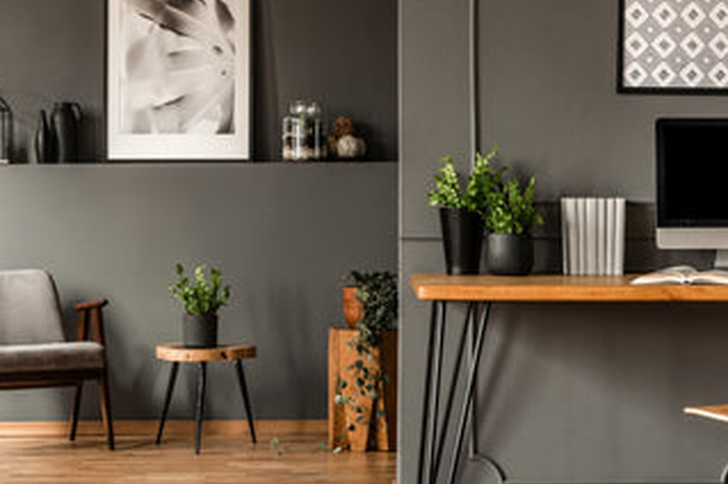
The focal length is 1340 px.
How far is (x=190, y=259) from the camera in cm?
674

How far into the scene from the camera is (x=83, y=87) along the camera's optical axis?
22.9ft

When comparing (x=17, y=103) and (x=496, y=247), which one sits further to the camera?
(x=17, y=103)

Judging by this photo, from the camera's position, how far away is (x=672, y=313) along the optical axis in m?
4.57

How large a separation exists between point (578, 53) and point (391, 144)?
2.51m

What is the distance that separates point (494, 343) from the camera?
4582 millimetres

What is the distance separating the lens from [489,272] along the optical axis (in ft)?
14.5

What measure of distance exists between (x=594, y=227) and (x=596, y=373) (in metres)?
0.51

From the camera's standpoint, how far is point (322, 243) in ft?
22.1

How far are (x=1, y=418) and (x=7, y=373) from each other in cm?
77

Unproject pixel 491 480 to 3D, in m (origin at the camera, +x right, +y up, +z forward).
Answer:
(0.44, -0.81, 4.58)

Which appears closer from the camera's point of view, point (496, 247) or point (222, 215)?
point (496, 247)

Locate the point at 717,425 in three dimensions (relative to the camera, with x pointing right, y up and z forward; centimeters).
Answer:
(121, -63, 459)

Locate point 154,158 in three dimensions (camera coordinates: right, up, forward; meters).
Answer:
(-1.07, 0.43, 6.90)

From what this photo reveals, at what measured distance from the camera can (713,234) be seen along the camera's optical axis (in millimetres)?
4395

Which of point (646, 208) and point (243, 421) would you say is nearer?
point (646, 208)

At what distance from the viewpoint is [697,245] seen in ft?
14.4

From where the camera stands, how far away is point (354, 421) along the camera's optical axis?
6200 millimetres

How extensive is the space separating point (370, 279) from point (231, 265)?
2.86ft

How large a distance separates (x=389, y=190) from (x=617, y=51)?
2.31 m

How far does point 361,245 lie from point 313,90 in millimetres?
878
